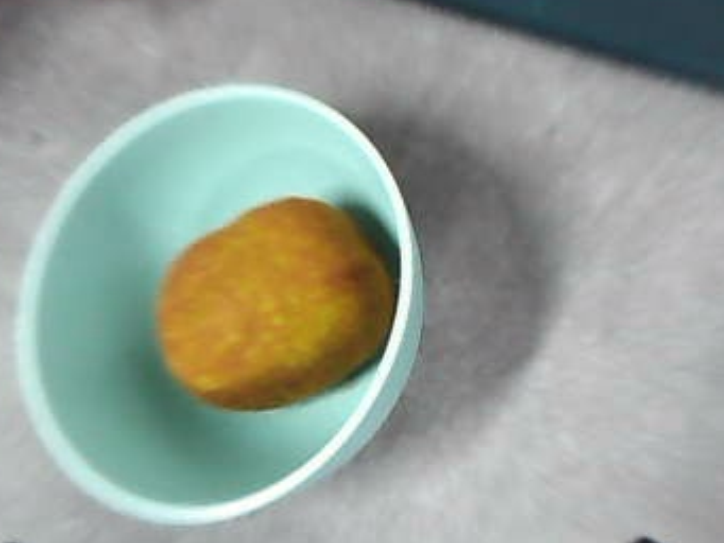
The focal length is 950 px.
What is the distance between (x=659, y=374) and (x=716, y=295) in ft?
0.08

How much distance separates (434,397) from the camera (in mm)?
282

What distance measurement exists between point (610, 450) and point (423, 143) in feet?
0.37

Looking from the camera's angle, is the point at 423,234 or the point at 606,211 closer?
the point at 606,211

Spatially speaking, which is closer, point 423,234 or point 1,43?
point 423,234

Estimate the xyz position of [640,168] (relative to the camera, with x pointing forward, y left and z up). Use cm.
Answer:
(27.9, -7.9, 2.9)

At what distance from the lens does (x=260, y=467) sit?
27.7 centimetres

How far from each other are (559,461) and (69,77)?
23.6cm

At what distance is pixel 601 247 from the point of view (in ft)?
0.91

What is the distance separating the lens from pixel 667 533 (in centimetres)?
24.7

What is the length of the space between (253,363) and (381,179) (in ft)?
0.20

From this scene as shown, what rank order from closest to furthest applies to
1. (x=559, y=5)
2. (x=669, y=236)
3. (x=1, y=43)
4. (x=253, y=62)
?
(x=669, y=236) → (x=559, y=5) → (x=253, y=62) → (x=1, y=43)

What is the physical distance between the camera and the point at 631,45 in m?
0.28

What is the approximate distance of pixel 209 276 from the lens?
10.65 inches

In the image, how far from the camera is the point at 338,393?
28.9 cm

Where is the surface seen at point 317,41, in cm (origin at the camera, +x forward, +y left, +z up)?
(33.4, 1.5, 7.8)

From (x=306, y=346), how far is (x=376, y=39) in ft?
0.39

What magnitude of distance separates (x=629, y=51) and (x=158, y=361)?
0.17 m

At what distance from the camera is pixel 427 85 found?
313 mm

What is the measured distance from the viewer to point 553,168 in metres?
0.29

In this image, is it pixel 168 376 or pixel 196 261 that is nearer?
pixel 196 261

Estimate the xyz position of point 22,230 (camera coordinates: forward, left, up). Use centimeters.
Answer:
(35.8, 12.8, 1.6)

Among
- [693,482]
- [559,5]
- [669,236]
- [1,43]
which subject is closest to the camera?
[693,482]
